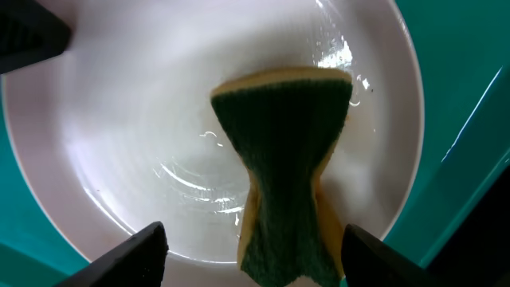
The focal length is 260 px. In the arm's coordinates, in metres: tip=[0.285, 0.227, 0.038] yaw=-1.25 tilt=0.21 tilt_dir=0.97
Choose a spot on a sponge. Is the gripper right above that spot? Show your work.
Sponge: at (284, 175)
Spot straight below the gripper: (262, 188)
Gap right in the image ≈ 0.011 m
Gap up in the image ≈ 0.020 m
Image right, in the arm's axes = (cos(yaw), sin(yaw)) = (cos(-1.25), sin(-1.25)) = (0.315, -0.949)
Image up, in the arm's axes = (-sin(yaw), cos(yaw)) = (0.949, 0.315)
Move = gap right × image right + gap up × image up = 0.011 × (0.315, -0.949) + 0.020 × (0.949, 0.315) = (0.022, -0.004) m
New position = tip + move = (0.285, 0.227) + (0.022, -0.004) = (0.307, 0.223) m
Length of the move = √(0.022² + (-0.004)²) = 0.022 m
Lined up (within 0.02 m)? 0.022 ≥ 0.02, so no
